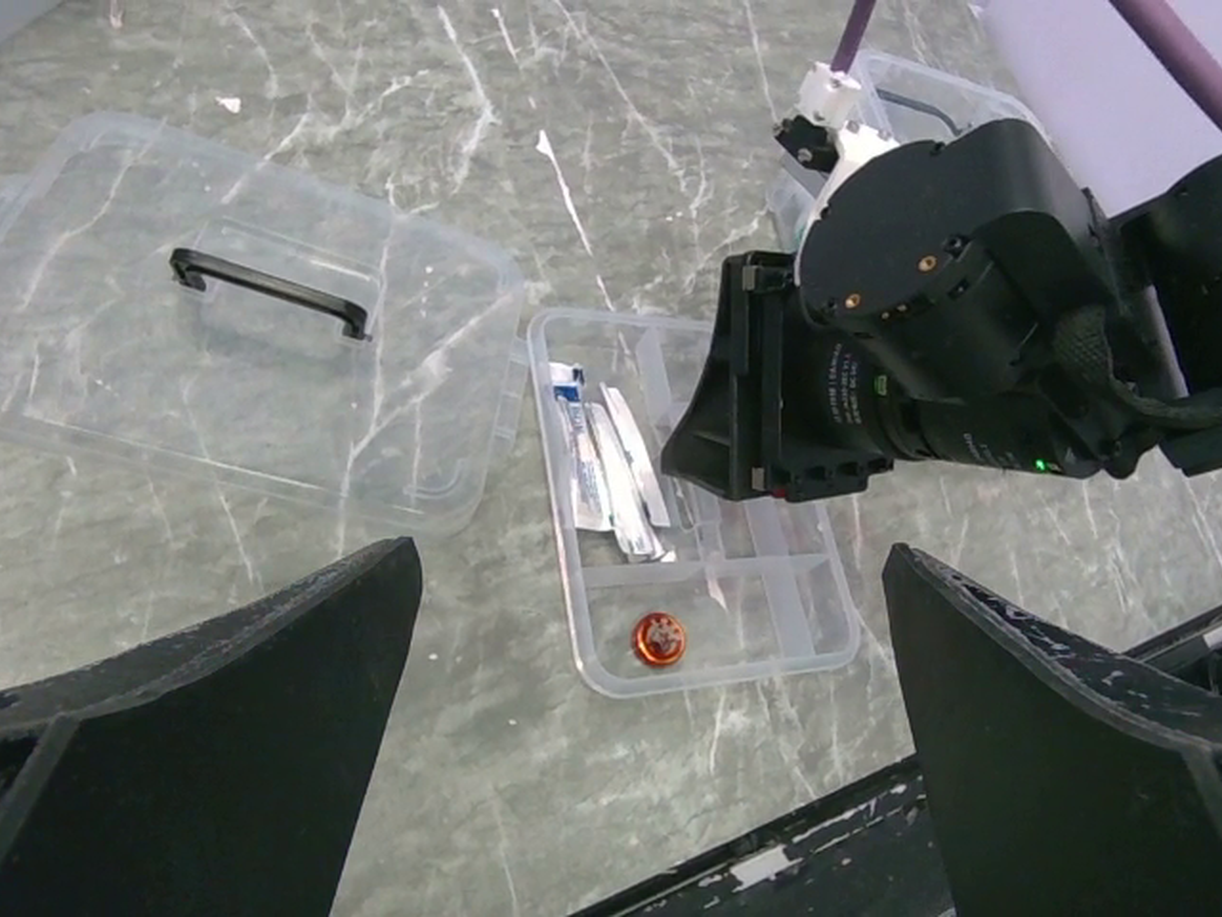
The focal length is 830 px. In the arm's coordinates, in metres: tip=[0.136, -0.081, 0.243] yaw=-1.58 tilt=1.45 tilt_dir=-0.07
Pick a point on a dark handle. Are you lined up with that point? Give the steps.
Dark handle: pixel (193, 266)
Going straight down, the gripper lands at: (405, 777)
Error right in the image ~ -0.129 m
Error up in the image ~ 0.179 m
Image right, in the arm's axes = (cos(yaw), sin(yaw)) = (cos(-1.58), sin(-1.58)) = (-0.009, -1.000)
Image up, in the arm's axes = (-sin(yaw), cos(yaw)) = (1.000, -0.009)
Move = error right * image right + error up * image up = -0.129 * (-0.009, -1.000) + 0.179 * (1.000, -0.009) = (0.180, 0.127) m
Goal = tip + move = (0.136, -0.081) + (0.180, 0.127) = (0.316, 0.046) m
Length of the move = sqrt(0.180**2 + 0.127**2) = 0.220 m
Lined up (within 0.02 m)? 0.220 >= 0.02, so no
